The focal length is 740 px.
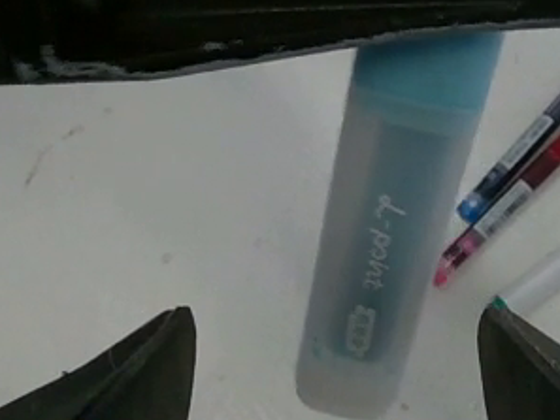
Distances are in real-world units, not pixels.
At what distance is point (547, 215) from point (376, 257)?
200mm

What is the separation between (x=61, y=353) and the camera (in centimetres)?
36.9

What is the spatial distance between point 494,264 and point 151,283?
163 millimetres

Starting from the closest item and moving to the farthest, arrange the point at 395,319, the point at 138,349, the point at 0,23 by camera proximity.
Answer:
the point at 0,23, the point at 138,349, the point at 395,319

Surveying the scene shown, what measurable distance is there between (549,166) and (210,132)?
166 millimetres

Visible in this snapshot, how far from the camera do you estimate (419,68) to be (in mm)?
116

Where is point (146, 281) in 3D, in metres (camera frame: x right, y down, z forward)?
(-0.064, 0.035, 0.366)

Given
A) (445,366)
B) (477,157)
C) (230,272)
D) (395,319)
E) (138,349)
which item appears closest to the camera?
(138,349)

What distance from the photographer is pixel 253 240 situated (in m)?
0.354

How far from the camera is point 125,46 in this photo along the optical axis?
0.320 feet

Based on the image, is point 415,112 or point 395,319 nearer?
point 415,112

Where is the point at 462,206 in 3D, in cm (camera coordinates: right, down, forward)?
(8.0, -0.2, 32.0)

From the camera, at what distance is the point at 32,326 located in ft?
1.244

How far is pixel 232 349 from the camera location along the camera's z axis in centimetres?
34.2

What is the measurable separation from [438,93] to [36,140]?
334 millimetres

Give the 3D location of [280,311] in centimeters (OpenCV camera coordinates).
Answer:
(0.0, 4.6, 33.9)

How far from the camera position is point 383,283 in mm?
142

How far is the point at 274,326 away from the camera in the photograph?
0.338 m

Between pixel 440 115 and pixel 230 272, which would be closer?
pixel 440 115

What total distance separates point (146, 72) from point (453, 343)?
0.242 metres

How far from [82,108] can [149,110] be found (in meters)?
0.041

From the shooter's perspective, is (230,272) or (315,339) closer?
(315,339)

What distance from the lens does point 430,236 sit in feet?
0.453
